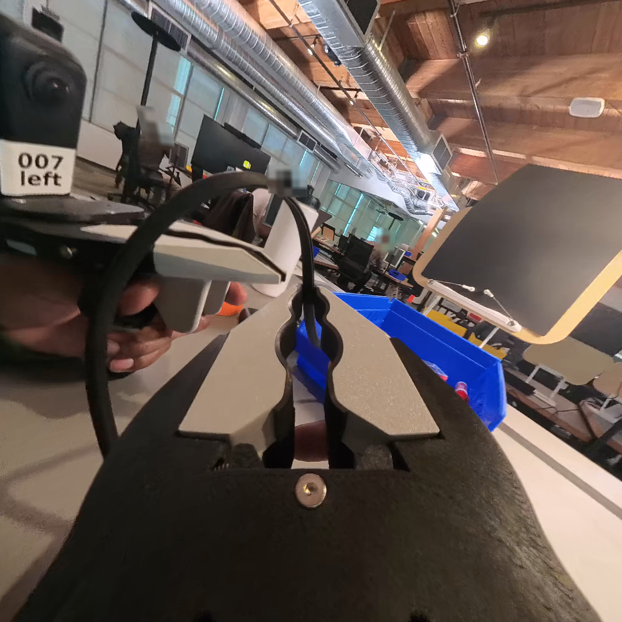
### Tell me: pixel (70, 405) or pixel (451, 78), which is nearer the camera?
Pixel (70, 405).

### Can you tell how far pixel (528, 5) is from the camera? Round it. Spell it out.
Two hundred thirty centimetres.

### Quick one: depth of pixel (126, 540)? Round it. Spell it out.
Four centimetres.

